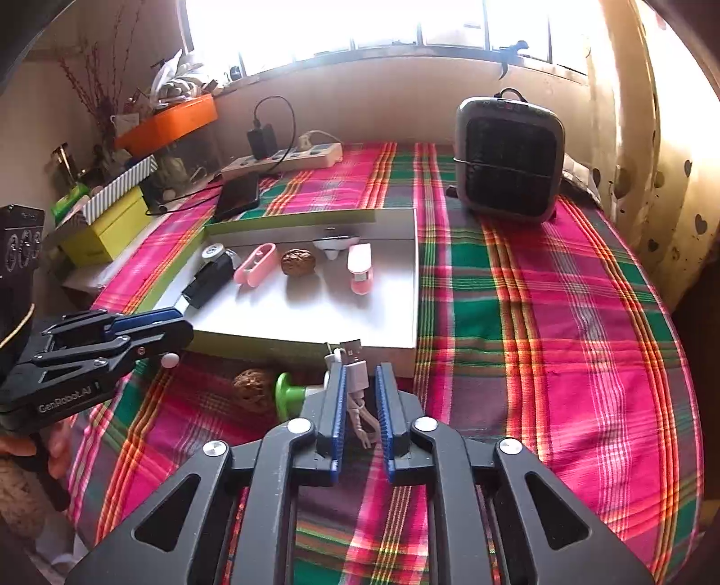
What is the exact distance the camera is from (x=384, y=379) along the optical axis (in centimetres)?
10.8

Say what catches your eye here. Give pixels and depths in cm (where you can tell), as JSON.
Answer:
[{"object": "grey heater", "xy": [509, 158], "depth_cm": 21.5}, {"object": "coiled white USB cable", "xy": [356, 383]}, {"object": "plaid cloth", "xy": [563, 315], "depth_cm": 17.7}, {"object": "yellow box", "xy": [106, 230]}]

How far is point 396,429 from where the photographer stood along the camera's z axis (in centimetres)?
7.6

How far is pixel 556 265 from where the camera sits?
0.216 metres

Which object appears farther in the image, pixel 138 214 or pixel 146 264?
pixel 138 214

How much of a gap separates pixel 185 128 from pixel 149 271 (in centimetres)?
36.9

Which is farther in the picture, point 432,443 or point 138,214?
point 138,214

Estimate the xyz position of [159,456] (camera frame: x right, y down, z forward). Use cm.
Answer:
(-14.6, 11.3, 14.0)

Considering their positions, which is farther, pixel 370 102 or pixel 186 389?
pixel 370 102

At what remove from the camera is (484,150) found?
22.4 centimetres

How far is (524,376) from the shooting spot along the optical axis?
0.500ft

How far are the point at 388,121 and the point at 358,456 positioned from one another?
0.591 meters

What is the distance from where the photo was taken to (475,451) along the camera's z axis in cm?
6.9

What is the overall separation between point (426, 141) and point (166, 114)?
1.846ft

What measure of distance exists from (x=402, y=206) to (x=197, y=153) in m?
0.558

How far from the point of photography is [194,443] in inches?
5.84

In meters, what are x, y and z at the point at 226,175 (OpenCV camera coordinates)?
(-0.277, -0.266, 0.492)

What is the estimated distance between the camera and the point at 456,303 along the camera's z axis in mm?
202
